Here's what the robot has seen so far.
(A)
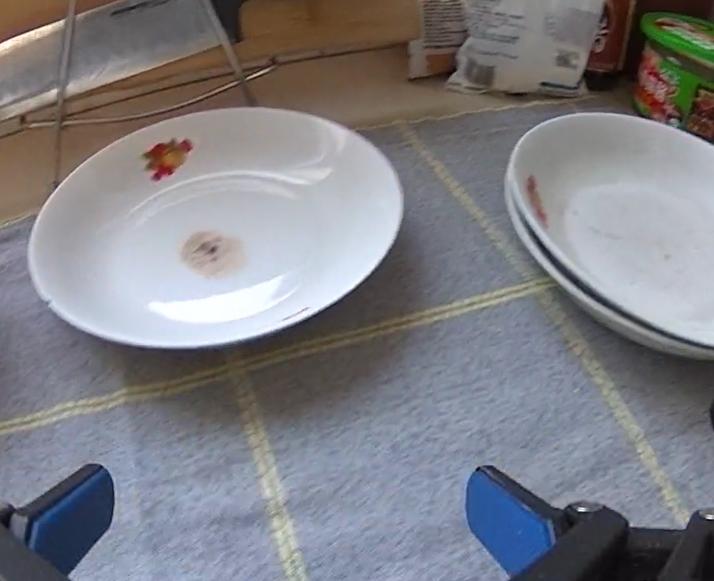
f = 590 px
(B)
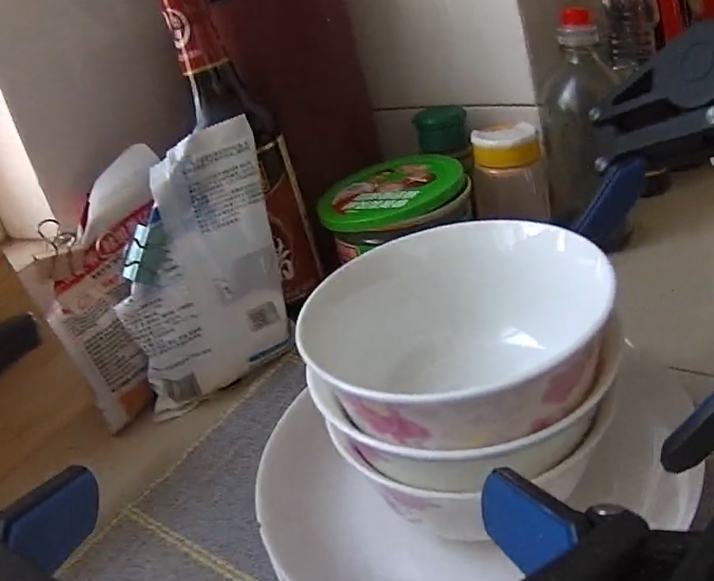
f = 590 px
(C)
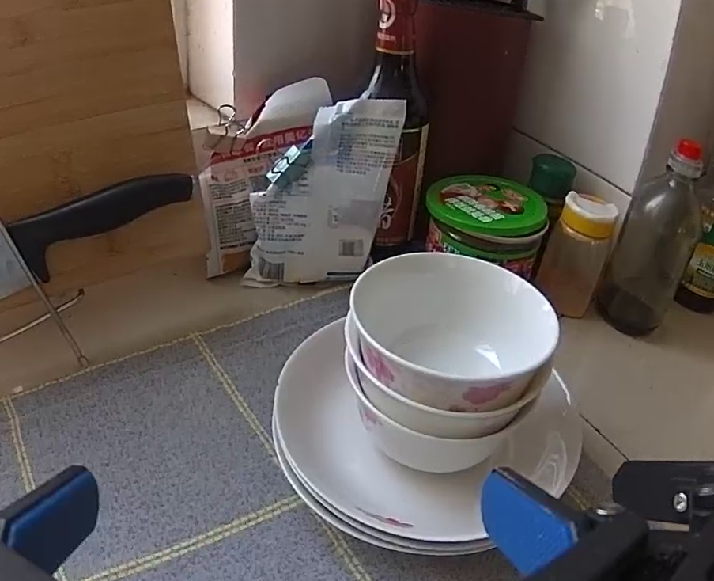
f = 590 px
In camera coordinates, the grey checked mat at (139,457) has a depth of 330 mm.
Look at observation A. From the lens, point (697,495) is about 200 mm away.
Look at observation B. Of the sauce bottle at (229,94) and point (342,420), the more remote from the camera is the sauce bottle at (229,94).
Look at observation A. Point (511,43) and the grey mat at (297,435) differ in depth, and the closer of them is the grey mat at (297,435).
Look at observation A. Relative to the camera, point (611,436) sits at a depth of 220 mm.
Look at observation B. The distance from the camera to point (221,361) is 349 mm.
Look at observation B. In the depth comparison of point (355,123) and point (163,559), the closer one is point (163,559).
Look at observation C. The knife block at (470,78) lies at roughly 477 mm from the camera.
